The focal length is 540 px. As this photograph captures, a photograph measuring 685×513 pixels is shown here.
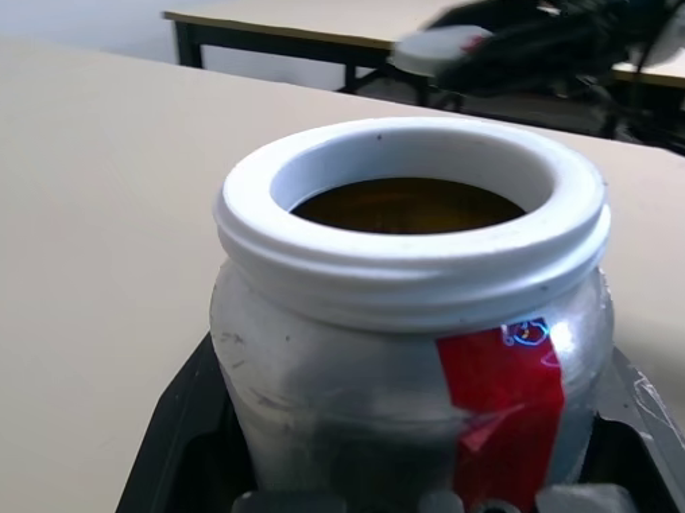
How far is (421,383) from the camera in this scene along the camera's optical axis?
6.4 cm

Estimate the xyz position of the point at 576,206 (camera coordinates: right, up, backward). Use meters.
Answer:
(0.030, 0.006, -0.068)

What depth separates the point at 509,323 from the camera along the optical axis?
0.213ft

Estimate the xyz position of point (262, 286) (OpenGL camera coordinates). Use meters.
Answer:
(-0.010, -0.004, -0.069)

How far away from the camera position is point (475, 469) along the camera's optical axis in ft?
0.22

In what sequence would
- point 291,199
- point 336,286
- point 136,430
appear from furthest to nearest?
point 136,430
point 291,199
point 336,286

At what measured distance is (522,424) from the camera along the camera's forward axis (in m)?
0.07

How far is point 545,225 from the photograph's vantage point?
6.5 cm

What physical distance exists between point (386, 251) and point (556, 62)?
0.25 m

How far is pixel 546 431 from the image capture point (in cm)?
6.7

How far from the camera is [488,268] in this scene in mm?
60

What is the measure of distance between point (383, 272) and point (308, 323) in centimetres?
1.4

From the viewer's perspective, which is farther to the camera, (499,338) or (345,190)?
(345,190)

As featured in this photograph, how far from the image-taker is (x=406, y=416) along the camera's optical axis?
64mm

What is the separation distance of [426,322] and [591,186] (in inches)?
1.25
